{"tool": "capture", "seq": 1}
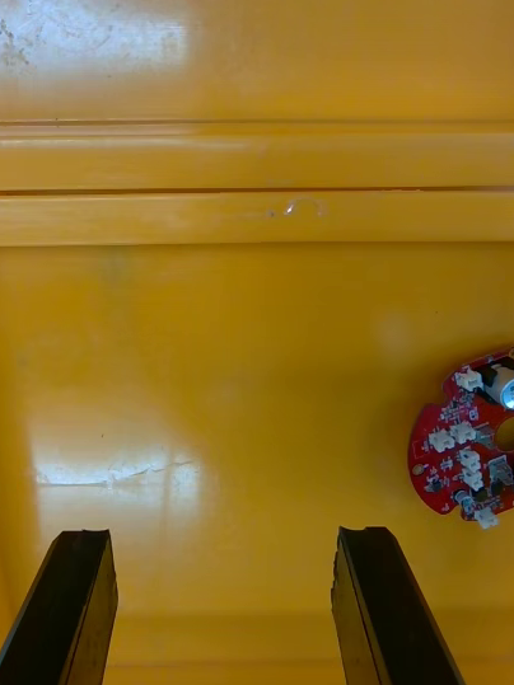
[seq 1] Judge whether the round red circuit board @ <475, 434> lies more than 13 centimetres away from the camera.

yes

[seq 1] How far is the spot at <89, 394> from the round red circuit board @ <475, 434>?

roughly 18.3 centimetres

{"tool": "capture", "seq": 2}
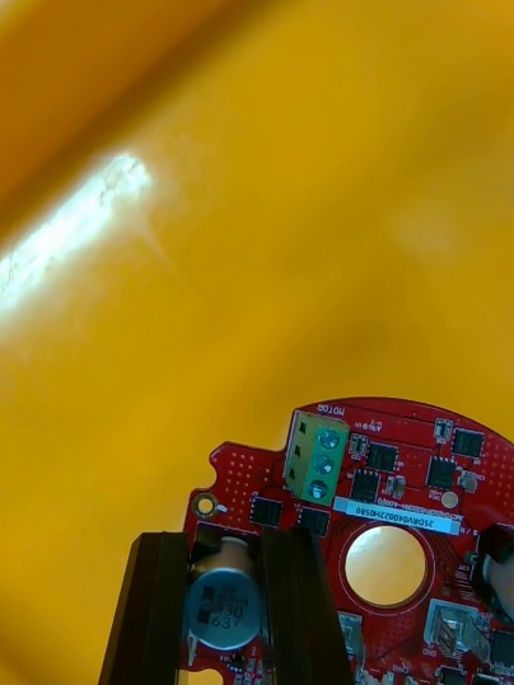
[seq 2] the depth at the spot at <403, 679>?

roughly 11.4 centimetres

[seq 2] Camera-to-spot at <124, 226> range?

roughly 15.5 centimetres

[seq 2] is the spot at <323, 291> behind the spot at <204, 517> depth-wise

yes

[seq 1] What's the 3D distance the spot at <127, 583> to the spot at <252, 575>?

roughly 7.0 centimetres

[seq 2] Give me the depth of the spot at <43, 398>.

roughly 16.7 centimetres

